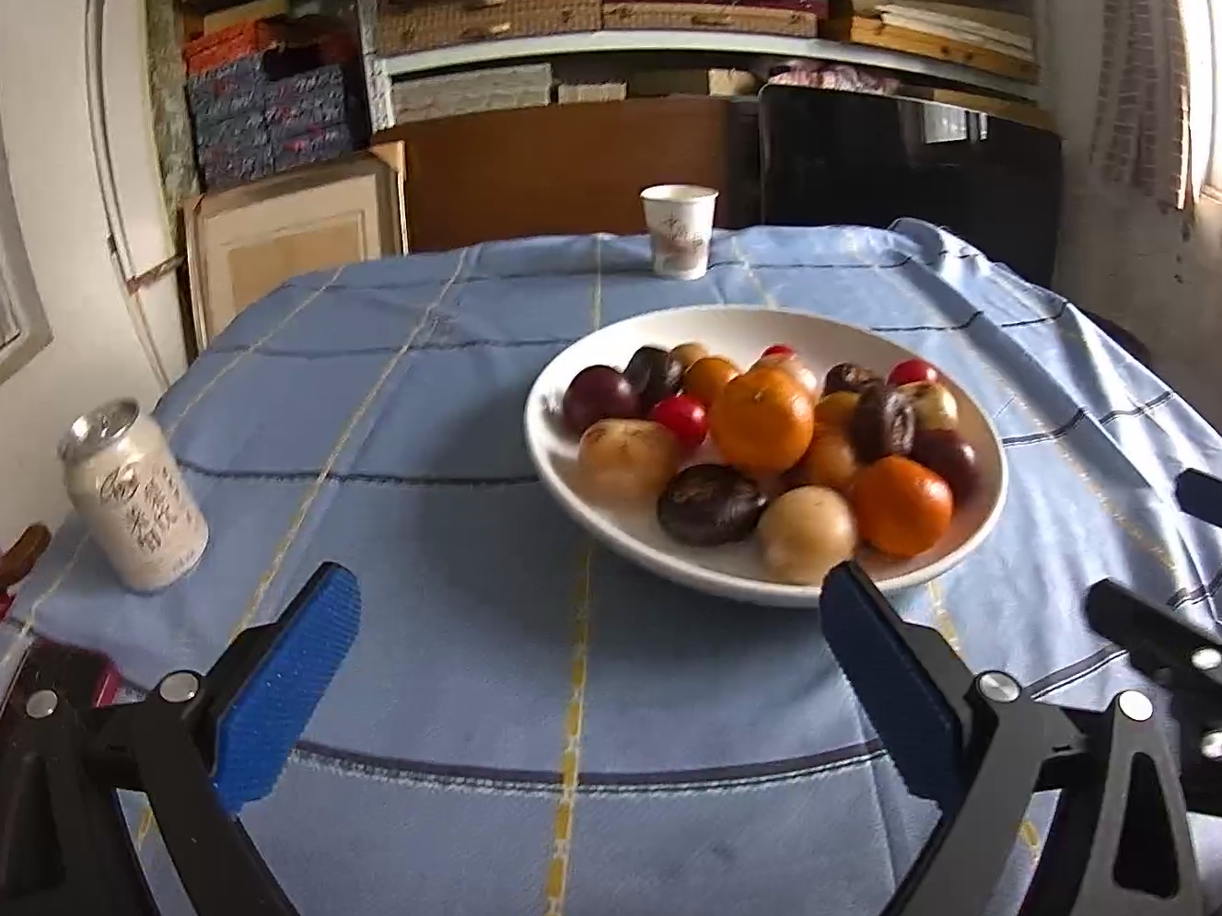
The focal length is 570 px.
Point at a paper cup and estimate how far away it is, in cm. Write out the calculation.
Location: (676, 210)
Edges: (647, 226), (711, 235)
Apparent span = √((711 - 647)² + (235 - 226)²) = 65 px
Physical span ≈ 6.3 cm
Distance from the camera = focal length · physical span / apparent span = 570 · 6.3 / 65 = 55.2 cm
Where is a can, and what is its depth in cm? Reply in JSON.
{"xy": [128, 492], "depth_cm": 20.4}
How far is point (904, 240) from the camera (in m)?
0.62
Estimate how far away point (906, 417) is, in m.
0.24
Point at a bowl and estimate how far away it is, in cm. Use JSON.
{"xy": [552, 446], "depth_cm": 27.2}
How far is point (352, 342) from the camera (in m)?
0.47
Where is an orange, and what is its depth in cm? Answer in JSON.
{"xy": [901, 501], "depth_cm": 20.3}
